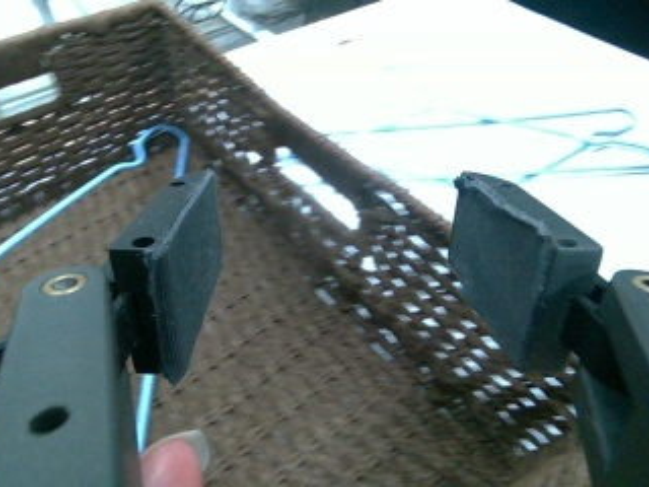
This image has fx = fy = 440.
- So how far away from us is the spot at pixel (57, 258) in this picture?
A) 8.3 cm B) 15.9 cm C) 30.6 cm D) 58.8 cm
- C)
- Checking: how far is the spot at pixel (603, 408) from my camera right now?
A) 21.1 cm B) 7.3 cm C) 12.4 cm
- B)
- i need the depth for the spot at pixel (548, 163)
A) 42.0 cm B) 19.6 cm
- A)
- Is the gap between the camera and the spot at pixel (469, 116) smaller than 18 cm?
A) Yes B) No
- B)
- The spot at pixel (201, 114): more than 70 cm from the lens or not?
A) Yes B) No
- B)
